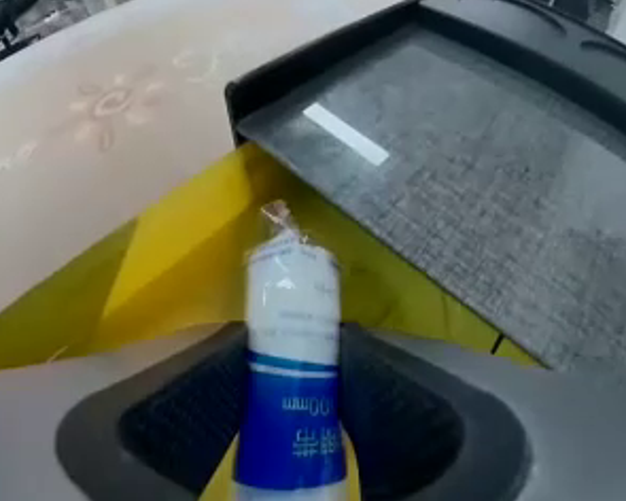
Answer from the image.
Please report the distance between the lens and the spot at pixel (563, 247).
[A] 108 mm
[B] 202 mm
[A] 108 mm
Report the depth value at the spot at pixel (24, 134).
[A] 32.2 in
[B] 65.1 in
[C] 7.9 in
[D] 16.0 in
[C] 7.9 in
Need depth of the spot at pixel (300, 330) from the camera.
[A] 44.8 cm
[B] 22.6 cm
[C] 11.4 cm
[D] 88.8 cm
[C] 11.4 cm
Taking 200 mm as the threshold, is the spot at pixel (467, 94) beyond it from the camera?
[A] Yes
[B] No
[B] No
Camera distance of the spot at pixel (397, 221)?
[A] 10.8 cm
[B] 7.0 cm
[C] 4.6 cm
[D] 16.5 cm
[A] 10.8 cm
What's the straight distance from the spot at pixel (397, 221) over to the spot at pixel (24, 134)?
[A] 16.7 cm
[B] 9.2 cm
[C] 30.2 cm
[C] 30.2 cm
